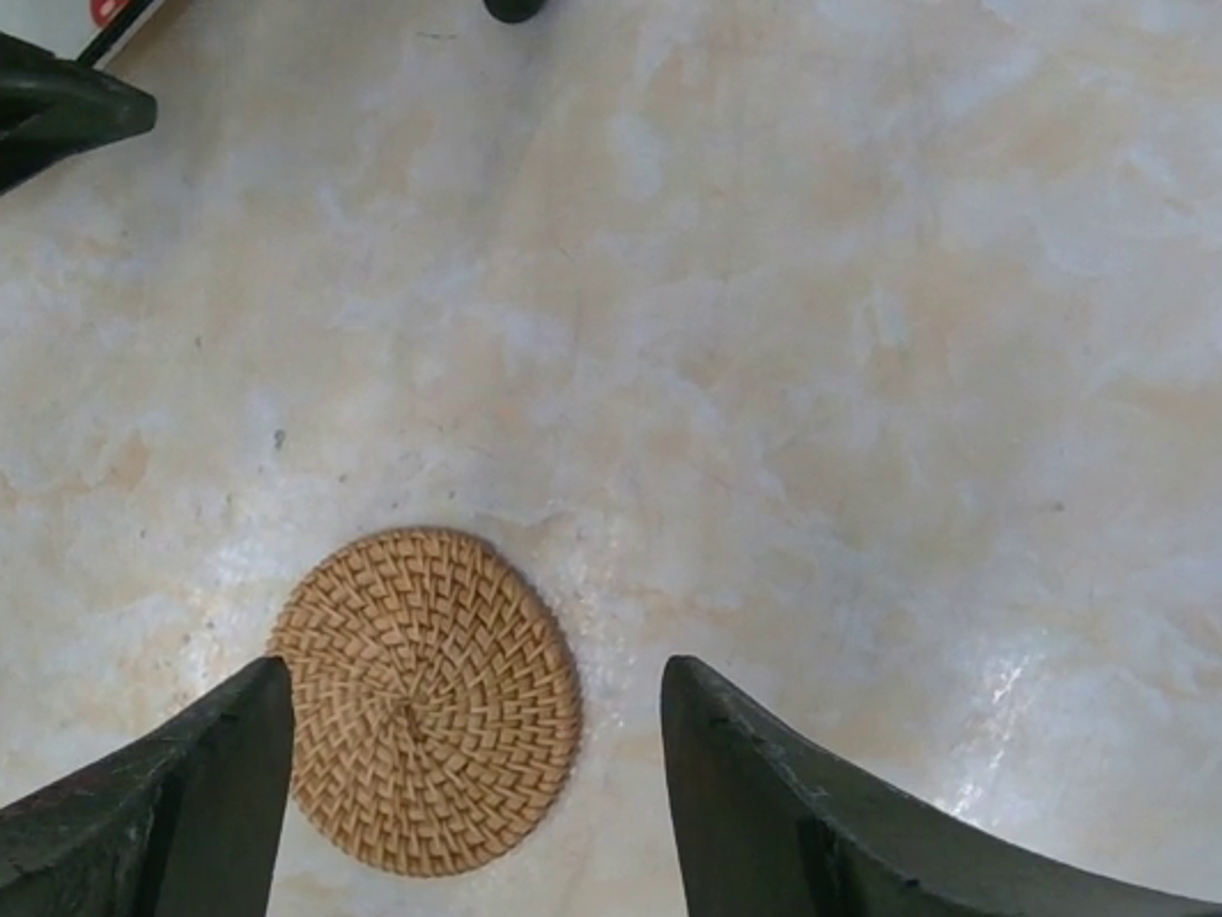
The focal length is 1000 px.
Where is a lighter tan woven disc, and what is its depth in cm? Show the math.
Position in the image: (416, 637)
Opposite edges: (404, 528), (454, 872)
Size in the image = sqrt((454 - 404)^2 + (872 - 528)^2) = 348 px
Actual size ≈ 9.9 cm
Depth = focal length * actual size / size in the image = 1000 * 9.9 / 348 = 28.4 cm
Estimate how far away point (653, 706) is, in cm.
27.0
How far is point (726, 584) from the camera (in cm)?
26.4
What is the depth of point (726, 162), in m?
0.27
